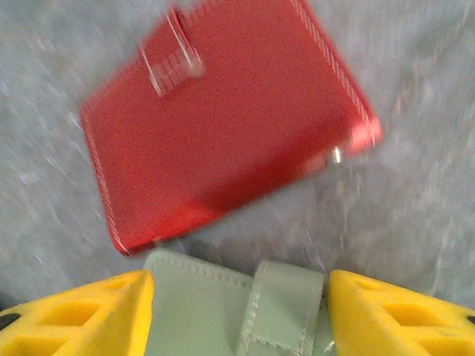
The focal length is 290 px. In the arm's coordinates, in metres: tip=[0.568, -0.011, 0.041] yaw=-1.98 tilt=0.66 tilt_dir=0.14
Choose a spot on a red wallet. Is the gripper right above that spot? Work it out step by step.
Red wallet: at (233, 103)
Going straight down, the gripper lands at: (246, 281)
Offset right in the image ≈ -0.002 m
Offset up in the image ≈ 0.060 m
Image right, in the arm's axes = (cos(yaw), sin(yaw)) = (cos(-1.98), sin(-1.98)) = (-0.398, -0.917)
Image up, in the arm's axes = (-sin(yaw), cos(yaw)) = (0.917, -0.398)
Move = offset right * image right + offset up * image up = -0.002 * (-0.398, -0.917) + 0.060 * (0.917, -0.398) = (0.056, -0.022) m
Target = tip + move = (0.568, -0.011) + (0.056, -0.022) = (0.624, -0.033) m
Distance to move = sqrt(0.056^2 + (-0.022)^2) = 0.060 m
Lined up (within 0.02 m)? 0.060 >= 0.02, so no
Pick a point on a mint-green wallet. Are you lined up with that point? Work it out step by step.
Mint-green wallet: at (213, 311)
Going straight down, the gripper lands at: (246, 281)
Offset right in the image ≈ -0.011 m
Offset up in the image ≈ -0.010 m
Image right, in the arm's axes = (cos(yaw), sin(yaw)) = (cos(-1.98), sin(-1.98)) = (-0.398, -0.917)
Image up, in the arm's axes = (-sin(yaw), cos(yaw)) = (0.917, -0.398)
Move = offset right * image right + offset up * image up = -0.011 * (-0.398, -0.917) + (-0.010) * (0.917, -0.398) = (-0.005, 0.014) m
Target = tip + move = (0.568, -0.011) + (-0.005, 0.014) = (0.563, 0.003) m
Distance to move = sqrt((-0.005)^2 + 0.014^2) = 0.015 m
Lined up (within 0.02 m)? 0.015 < 0.02, so yes
